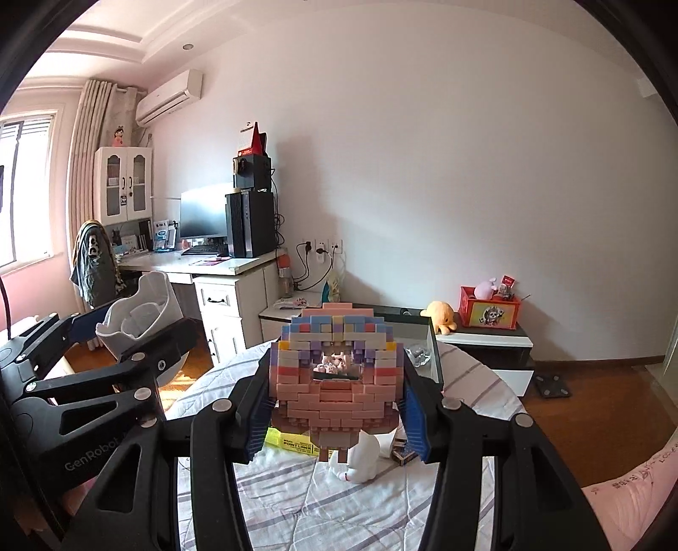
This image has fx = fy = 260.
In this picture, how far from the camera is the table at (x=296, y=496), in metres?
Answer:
0.210 m.
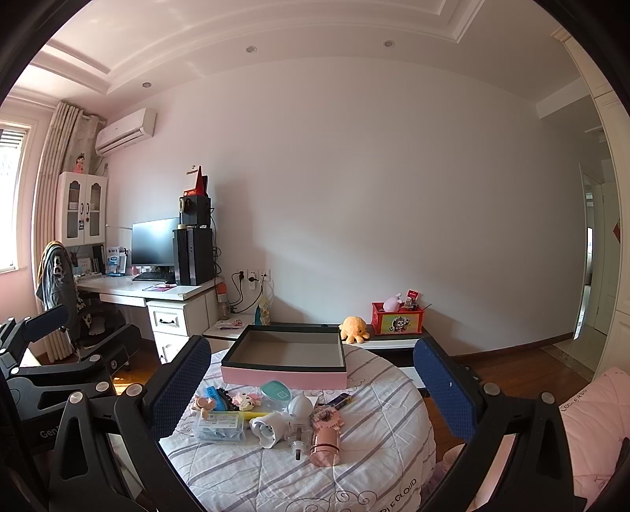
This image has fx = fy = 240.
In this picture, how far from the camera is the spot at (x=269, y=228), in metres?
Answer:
1.636 m.
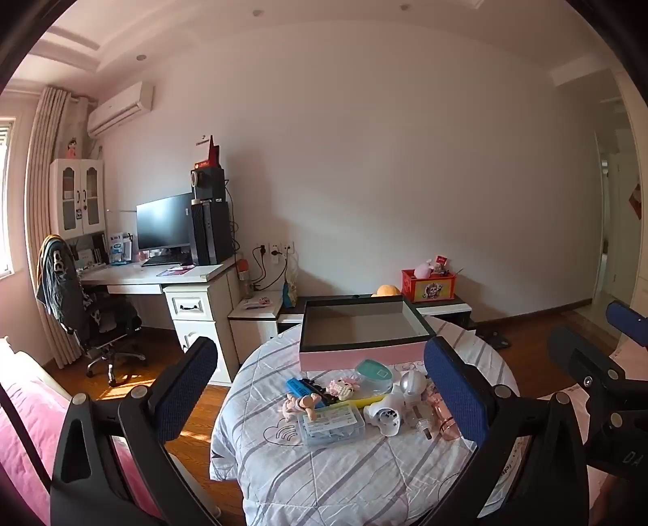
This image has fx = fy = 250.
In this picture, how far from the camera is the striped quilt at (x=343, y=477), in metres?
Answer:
0.221 m.
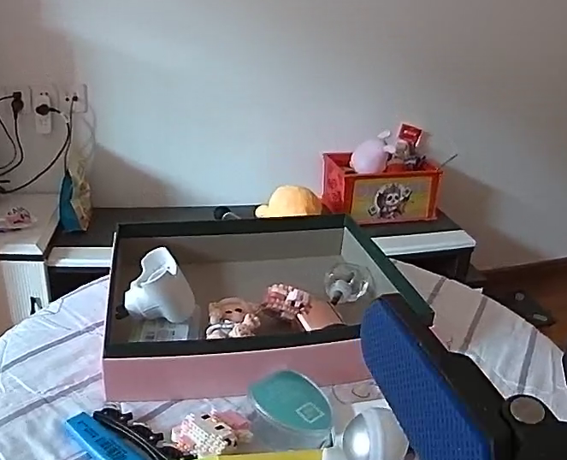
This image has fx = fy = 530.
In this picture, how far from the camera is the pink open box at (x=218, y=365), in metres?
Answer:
0.396 m.
